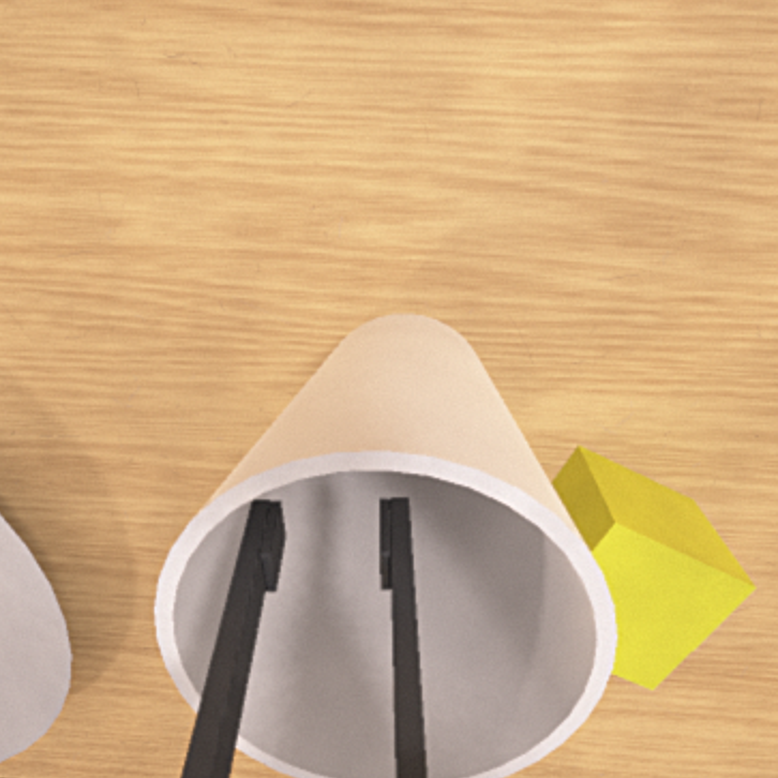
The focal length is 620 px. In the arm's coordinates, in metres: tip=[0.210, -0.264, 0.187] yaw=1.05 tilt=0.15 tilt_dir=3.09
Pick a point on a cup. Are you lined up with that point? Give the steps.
Cup: at (472, 575)
Going straight down, the gripper lands at: (371, 357)
Gap right in the picture ≈ 0.030 m
Gap up in the picture ≈ -0.036 m
Picture right, in the arm's axes = (cos(yaw), sin(yaw)) = (cos(1.05), sin(1.05)) = (0.498, 0.867)
Picture up, in the arm's axes = (-sin(yaw), cos(yaw)) = (-0.867, 0.498)
Move = gap right × picture right + gap up × picture up = 0.030 × (0.498, 0.867) + (-0.036) × (-0.867, 0.498) = (0.046, 0.008) m
Target = tip + move = (0.210, -0.264) + (0.046, 0.008) = (0.256, -0.256) m
Length of the move = √(0.046² + 0.008²) = 0.047 m
Lined up (within 0.02 m)? 0.047 ≥ 0.02, so no
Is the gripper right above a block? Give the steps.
Block: at (650, 562)
Going straight down, the gripper lands at: (371, 357)
Gap right in the picture ≈ 0.080 m
Gap up in the picture ≈ -0.044 m
Picture right, in the arm's axes = (cos(yaw), sin(yaw)) = (cos(1.05), sin(1.05)) = (0.498, 0.867)
Picture up, in the arm's axes = (-sin(yaw), cos(yaw)) = (-0.867, 0.498)
Move = gap right × picture right + gap up × picture up = 0.080 × (0.498, 0.867) + (-0.044) × (-0.867, 0.498) = (0.078, 0.047) m
Target = tip + move = (0.210, -0.264) + (0.078, 0.047) = (0.288, -0.217) m
Length of the move = √(0.078² + 0.047²) = 0.091 m
Lined up (within 0.02 m)? 0.091 ≥ 0.02, so no
